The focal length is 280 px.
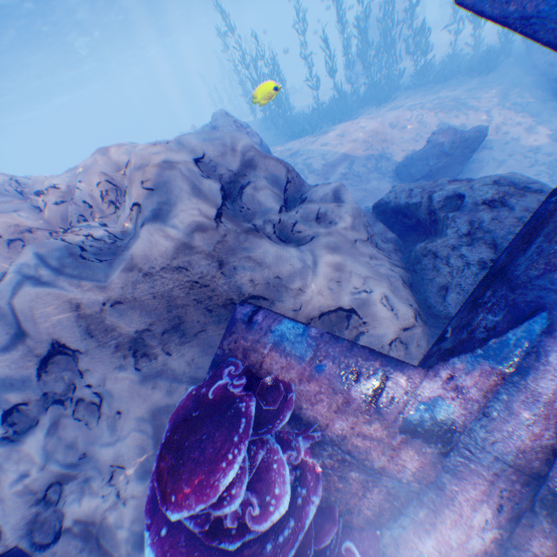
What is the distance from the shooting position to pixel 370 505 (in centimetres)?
242

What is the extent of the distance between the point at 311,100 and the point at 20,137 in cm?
7079

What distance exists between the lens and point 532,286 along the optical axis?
2.28m

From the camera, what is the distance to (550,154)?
9.91m

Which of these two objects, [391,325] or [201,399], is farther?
[391,325]

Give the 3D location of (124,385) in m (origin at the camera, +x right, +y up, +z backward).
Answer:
(-2.00, -1.38, -3.61)

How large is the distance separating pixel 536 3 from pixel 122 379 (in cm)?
676

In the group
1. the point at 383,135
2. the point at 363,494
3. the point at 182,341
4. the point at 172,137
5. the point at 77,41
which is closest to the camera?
the point at 363,494

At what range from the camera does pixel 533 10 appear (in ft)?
10.6

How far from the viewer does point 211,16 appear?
42781mm

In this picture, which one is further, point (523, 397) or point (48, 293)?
point (48, 293)

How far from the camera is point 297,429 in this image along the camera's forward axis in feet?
8.84

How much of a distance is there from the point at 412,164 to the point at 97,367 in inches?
434

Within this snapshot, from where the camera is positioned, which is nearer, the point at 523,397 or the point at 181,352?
the point at 523,397

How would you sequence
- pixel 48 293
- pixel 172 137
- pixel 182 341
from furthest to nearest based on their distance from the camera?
1. pixel 172 137
2. pixel 182 341
3. pixel 48 293

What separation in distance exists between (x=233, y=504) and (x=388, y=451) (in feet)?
4.35

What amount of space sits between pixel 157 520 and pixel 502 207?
5670 millimetres

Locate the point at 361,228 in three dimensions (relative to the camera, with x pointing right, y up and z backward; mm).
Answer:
(1402, 844, -4699)

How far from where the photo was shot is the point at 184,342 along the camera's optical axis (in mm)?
4227

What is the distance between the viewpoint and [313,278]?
3.99 metres

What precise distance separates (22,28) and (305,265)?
99.6 feet

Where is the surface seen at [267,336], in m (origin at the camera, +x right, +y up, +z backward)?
(-0.11, -0.59, -2.85)

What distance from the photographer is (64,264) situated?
3688 mm
